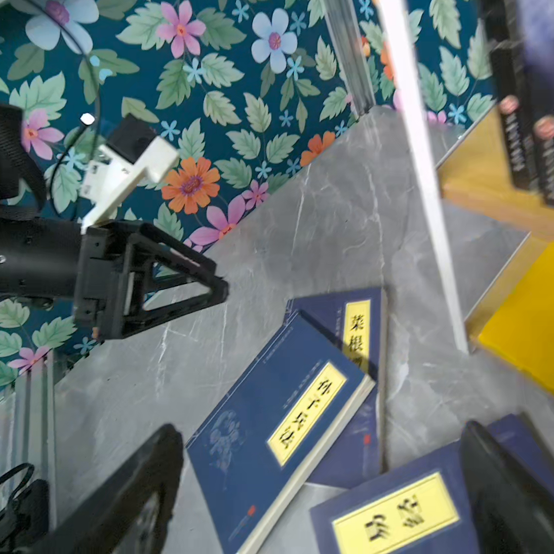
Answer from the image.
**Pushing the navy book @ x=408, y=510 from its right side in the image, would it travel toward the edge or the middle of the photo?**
the middle

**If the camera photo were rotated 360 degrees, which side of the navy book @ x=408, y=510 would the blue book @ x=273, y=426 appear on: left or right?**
left

